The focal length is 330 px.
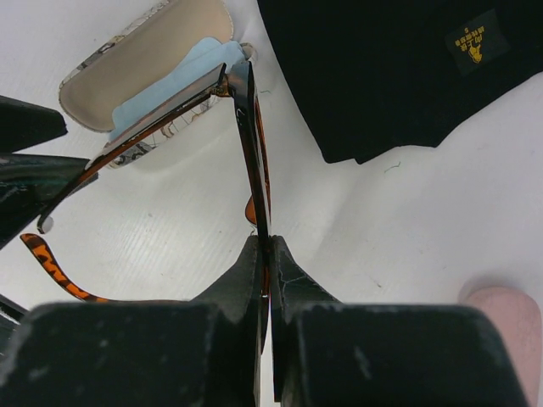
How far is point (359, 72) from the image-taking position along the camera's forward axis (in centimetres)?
27.8

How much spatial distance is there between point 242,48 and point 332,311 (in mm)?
298

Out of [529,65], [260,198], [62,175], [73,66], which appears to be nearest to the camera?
[260,198]

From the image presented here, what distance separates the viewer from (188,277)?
31.9cm

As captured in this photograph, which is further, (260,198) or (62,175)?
(62,175)

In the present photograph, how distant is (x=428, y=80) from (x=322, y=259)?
0.595 ft

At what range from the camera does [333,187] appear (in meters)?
0.30

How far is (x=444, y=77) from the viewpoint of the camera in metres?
0.28

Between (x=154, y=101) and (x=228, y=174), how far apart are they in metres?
0.09

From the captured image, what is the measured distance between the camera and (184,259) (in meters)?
0.32

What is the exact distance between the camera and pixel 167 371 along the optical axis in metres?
0.03

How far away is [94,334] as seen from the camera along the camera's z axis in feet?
0.11

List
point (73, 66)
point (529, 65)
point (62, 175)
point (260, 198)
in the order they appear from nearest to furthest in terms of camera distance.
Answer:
point (260, 198), point (62, 175), point (529, 65), point (73, 66)

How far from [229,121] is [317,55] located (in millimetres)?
96

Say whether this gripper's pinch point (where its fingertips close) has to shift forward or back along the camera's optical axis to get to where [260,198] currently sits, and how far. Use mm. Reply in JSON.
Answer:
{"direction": "back", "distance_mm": 43}

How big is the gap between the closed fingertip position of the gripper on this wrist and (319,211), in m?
0.17

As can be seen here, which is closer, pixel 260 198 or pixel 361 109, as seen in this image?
pixel 260 198

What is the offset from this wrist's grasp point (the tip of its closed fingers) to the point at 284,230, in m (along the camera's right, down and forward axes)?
(0.014, 0.007, 0.161)

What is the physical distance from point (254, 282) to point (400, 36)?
0.883 feet

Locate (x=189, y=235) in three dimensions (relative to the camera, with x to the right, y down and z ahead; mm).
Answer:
(-78, 29, 315)

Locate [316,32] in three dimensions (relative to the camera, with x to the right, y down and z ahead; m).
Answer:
(0.038, -0.144, 0.276)

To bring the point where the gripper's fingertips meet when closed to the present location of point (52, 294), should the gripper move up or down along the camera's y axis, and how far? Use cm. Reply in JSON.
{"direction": "down", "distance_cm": 7.3}

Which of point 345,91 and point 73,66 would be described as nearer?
point 345,91

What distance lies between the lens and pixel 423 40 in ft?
0.90

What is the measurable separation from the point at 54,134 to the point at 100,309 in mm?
160

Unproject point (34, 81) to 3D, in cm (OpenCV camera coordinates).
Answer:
(-22.5, -11.7, 31.1)

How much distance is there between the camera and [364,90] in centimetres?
27.9
